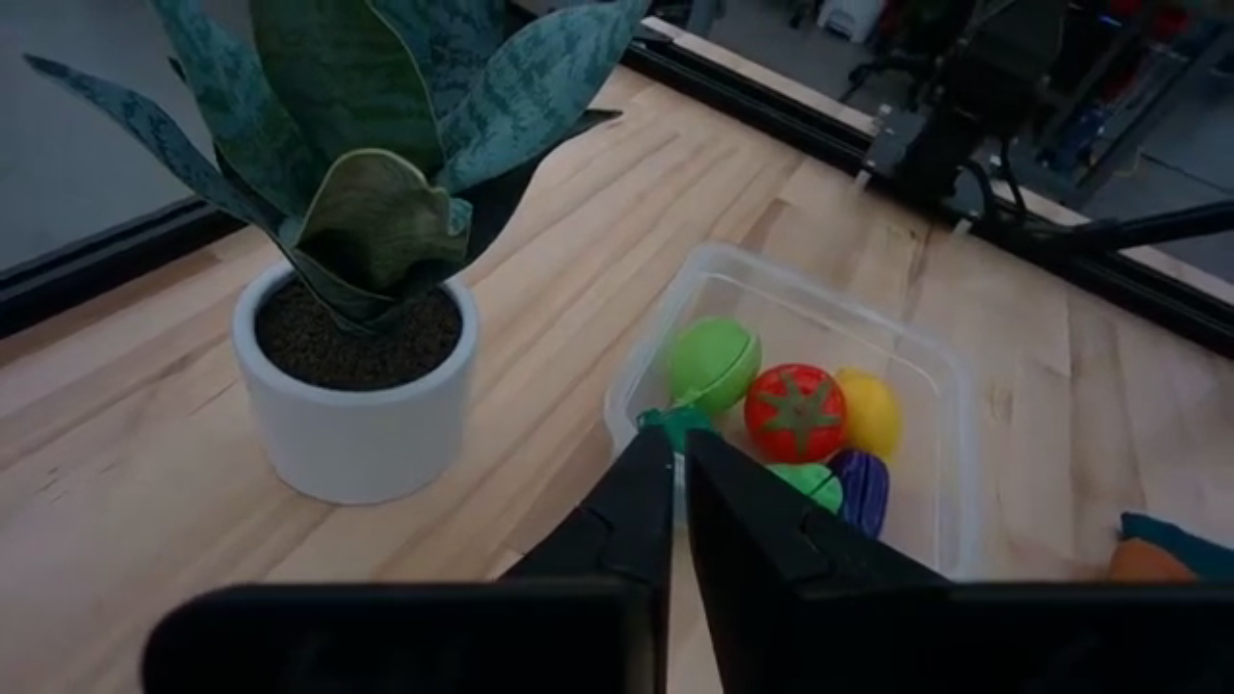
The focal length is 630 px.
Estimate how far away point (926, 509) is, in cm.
37.0
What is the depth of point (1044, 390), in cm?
48.5
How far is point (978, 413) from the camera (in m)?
0.45
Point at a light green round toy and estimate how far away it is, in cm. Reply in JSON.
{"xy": [718, 347], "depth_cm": 35.2}
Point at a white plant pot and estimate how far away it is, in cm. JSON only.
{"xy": [361, 446], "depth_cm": 25.5}
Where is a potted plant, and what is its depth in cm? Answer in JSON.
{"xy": [388, 116], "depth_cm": 17.9}
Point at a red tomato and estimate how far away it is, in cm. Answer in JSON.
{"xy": [795, 398], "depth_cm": 32.9}
